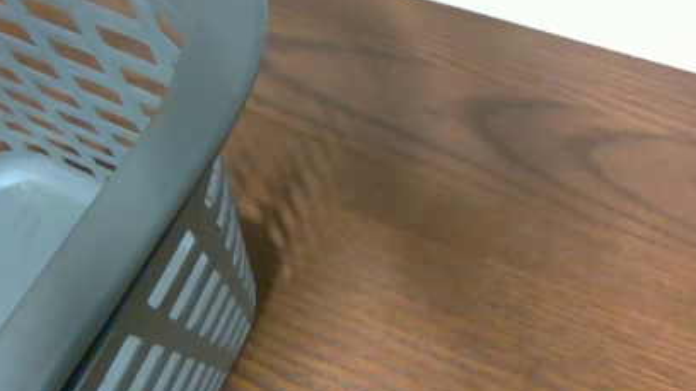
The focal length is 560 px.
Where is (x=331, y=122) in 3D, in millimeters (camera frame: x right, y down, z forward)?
(-13, -58, 449)

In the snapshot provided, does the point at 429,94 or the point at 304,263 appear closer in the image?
the point at 304,263

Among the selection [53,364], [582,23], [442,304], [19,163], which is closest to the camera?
[53,364]

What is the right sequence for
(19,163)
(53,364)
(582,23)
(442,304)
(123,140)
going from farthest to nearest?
(582,23), (19,163), (442,304), (123,140), (53,364)

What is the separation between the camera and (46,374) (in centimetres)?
12.1

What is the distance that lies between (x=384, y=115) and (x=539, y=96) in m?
0.129

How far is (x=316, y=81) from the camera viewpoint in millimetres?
465

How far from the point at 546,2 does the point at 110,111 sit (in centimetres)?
34.8

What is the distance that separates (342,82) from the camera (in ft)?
1.522

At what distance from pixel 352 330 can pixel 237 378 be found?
83 millimetres

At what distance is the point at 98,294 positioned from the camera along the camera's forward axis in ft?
0.420

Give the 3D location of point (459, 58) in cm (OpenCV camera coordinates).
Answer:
(9.4, -11.4, 47.1)

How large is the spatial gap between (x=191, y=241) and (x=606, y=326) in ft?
0.990

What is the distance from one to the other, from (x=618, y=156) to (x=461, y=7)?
18.6 centimetres

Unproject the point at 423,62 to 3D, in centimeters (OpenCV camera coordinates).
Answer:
(6.4, -11.1, 47.0)

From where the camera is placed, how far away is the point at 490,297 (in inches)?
15.19

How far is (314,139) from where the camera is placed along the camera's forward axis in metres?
0.442

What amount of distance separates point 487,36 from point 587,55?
8.7 cm

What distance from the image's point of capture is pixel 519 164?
0.429m

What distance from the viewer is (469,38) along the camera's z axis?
18.91 inches

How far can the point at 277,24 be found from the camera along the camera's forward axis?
0.491 metres

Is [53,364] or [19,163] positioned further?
[19,163]
